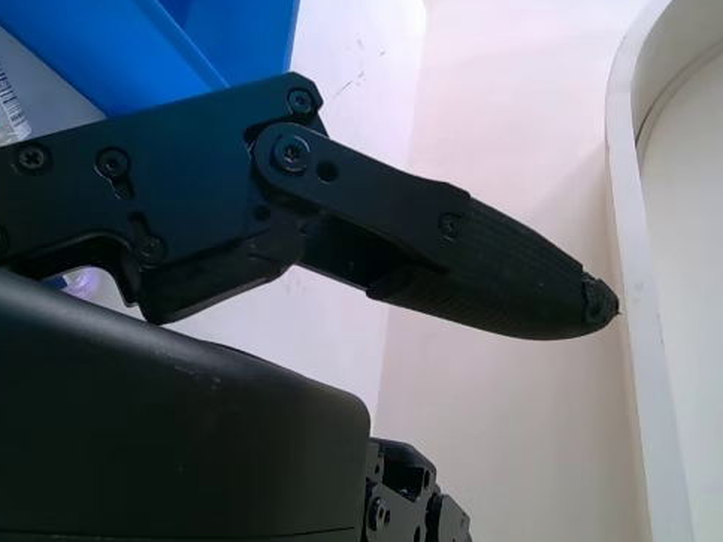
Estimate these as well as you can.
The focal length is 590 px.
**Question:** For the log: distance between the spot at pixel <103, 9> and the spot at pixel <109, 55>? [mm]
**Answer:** Roughly 27 mm.

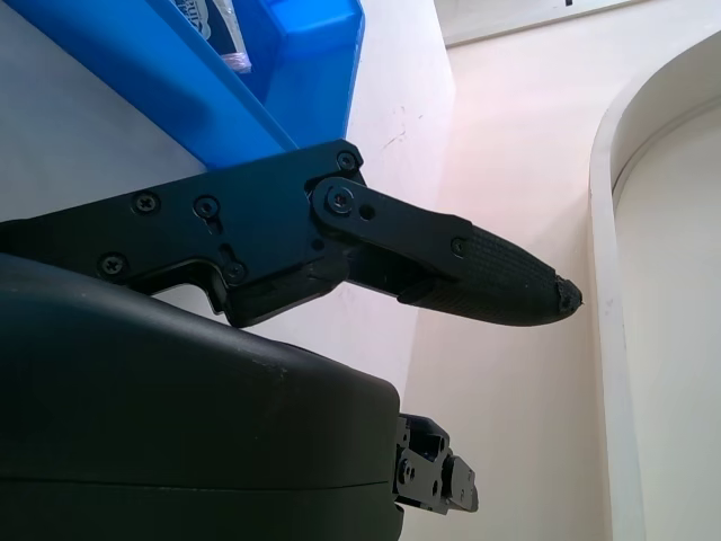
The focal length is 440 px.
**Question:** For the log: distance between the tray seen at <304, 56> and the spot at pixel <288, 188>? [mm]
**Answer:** Roughly 291 mm.

